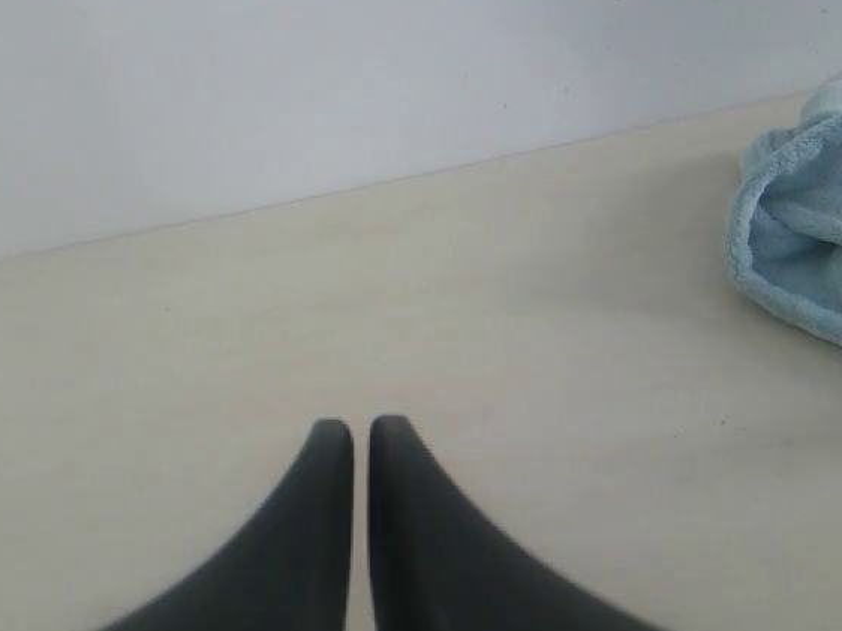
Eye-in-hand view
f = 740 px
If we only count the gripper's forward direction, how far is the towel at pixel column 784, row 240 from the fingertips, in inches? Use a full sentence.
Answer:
For the fingertips to be even with the towel at pixel column 784, row 240, the arm must advance 12.2 inches.
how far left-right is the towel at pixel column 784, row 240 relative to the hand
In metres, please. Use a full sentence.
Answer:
To be in line with the towel at pixel column 784, row 240, the fingertips should slide 0.240 metres right.
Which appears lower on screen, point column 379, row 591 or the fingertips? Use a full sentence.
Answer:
In the frame, point column 379, row 591 appears lower than the fingertips.
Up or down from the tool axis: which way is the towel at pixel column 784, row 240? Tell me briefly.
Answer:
The gripper should go down.
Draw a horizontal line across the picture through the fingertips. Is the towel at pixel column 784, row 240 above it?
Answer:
Yes.
